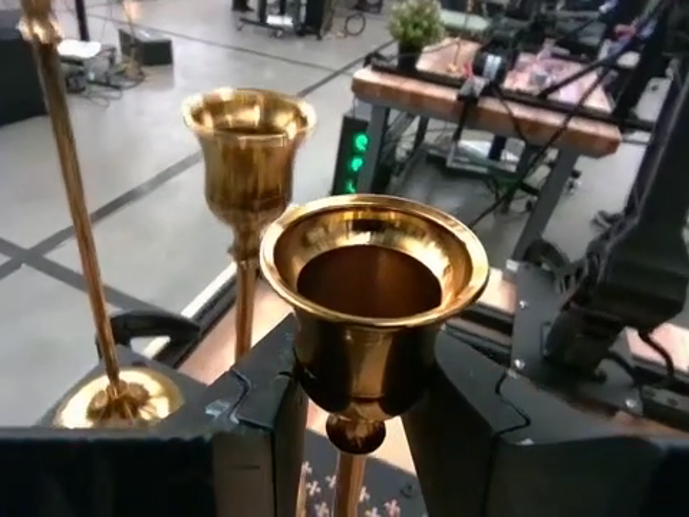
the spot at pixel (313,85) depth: 3.96 metres
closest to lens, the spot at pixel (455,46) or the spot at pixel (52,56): the spot at pixel (52,56)
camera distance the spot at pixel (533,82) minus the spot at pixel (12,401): 0.42 metres
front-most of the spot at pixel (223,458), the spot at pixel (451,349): the spot at pixel (223,458)
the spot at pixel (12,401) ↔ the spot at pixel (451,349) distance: 1.55 metres
